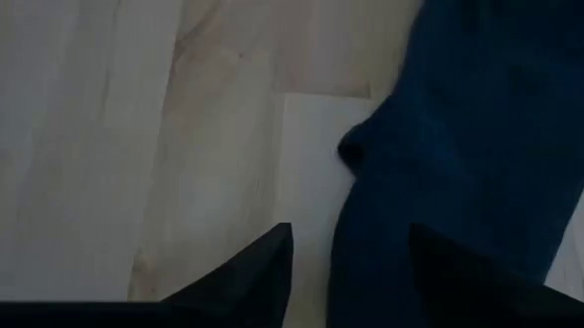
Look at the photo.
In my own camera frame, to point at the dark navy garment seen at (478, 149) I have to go up.
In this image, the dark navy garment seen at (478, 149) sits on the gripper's right.
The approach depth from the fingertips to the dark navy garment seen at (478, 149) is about 42 mm.
